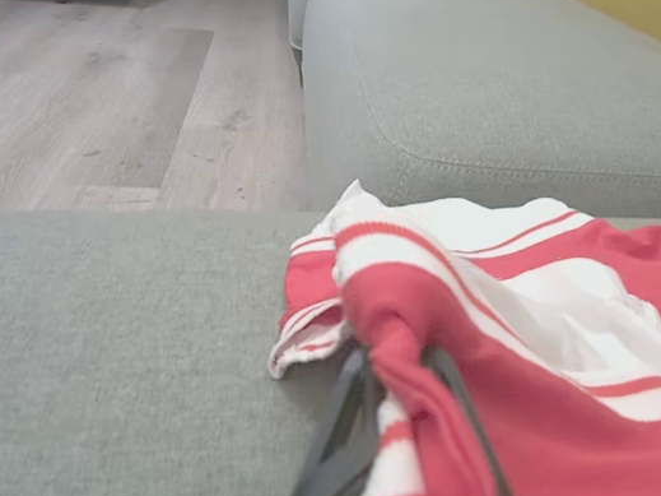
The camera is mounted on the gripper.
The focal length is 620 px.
| the spot at x=569, y=172 depth from viewpoint (centimeters) | 53.1 |
| the spot at x=293, y=198 distance from viewpoint (centimeters) | 118.3 |
| the spot at x=142, y=123 observed depth (centimeters) | 144.6 |
